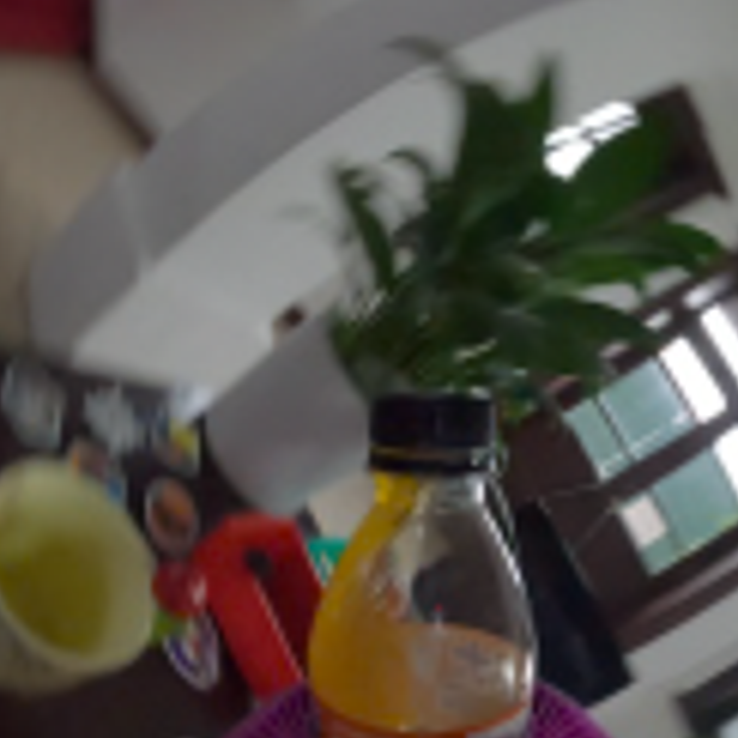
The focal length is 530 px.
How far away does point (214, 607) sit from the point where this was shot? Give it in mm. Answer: Approx. 349 millimeters.
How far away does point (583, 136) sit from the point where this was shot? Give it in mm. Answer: Approx. 2986 millimeters.
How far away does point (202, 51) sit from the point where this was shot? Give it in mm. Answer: Approx. 2587 millimeters.
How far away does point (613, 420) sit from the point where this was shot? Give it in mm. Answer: Approx. 3322 millimeters.
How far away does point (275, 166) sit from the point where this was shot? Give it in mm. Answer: Approx. 1067 millimeters.
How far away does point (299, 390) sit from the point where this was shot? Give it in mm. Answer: Approx. 465 millimeters.
